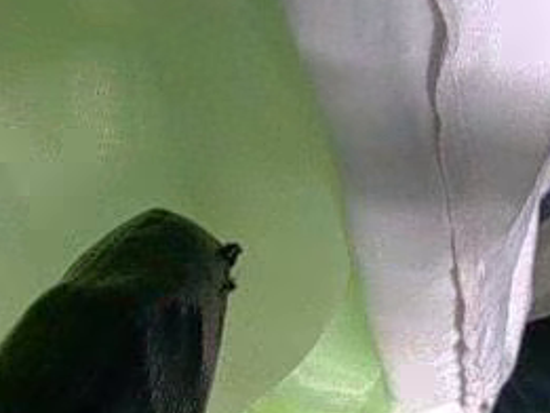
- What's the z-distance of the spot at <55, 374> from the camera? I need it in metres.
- 0.070 m
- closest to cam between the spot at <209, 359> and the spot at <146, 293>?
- The spot at <146, 293>
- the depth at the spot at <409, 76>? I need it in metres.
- 0.106 m
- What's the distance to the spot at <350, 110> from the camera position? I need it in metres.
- 0.112 m
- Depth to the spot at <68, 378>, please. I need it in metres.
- 0.070 m
